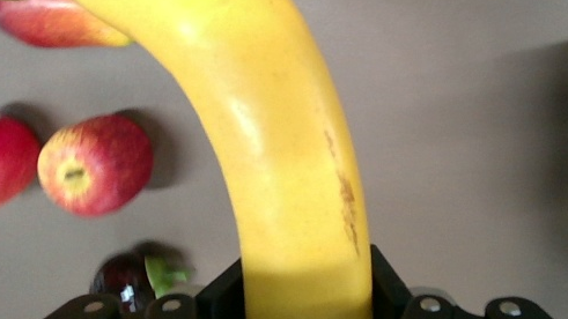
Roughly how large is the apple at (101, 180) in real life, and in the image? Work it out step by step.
Real size ≈ 6.8 cm
Edges: (82, 122), (112, 212)
Size in pixels = √((112 - 82)² + (212 - 122)²) = 95 px
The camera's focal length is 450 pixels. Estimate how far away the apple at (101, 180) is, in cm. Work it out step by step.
Depth = focal length · real size / size in pixels = 450 · 6.8 / 95 = 32.2 cm
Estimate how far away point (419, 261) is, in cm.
35.5
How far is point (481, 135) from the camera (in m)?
0.32
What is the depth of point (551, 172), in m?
0.32
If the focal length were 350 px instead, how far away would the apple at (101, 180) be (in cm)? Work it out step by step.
Depth = focal length · real size / size in pixels = 350 · 6.8 / 95 = 25.1 cm
